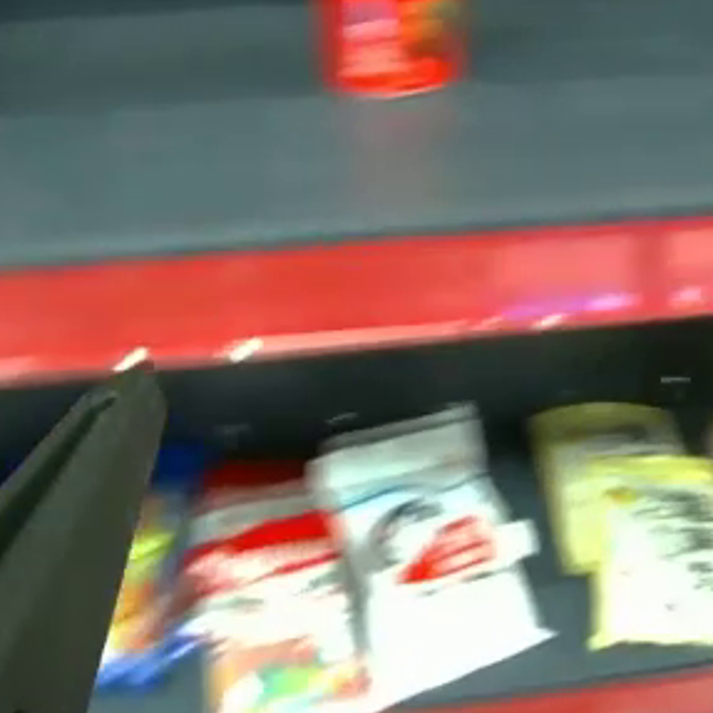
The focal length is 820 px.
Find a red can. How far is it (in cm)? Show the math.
Location: (386, 11)
Edge pixels: (324, 34), (460, 34)
Apparent size = 460 - 324 = 136 px
True size ~ 6.9 cm
Distance = focal length * true size / apparent size = 820 * 6.9 / 136 = 41.6 cm
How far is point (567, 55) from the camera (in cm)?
45.3
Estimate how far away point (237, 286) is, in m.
0.315
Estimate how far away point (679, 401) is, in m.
0.832
